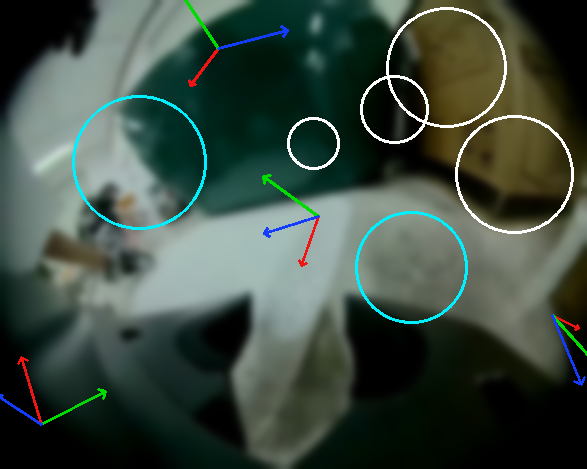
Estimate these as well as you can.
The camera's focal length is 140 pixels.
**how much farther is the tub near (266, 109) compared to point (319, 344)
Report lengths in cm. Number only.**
15.3

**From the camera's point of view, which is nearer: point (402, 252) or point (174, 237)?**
point (402, 252)

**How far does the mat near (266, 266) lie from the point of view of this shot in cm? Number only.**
17.4

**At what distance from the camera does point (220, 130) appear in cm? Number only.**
30.8

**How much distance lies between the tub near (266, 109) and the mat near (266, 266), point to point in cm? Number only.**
35.2

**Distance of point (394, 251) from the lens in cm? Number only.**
18.6

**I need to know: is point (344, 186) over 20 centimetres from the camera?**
yes

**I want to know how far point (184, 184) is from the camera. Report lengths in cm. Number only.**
44.0

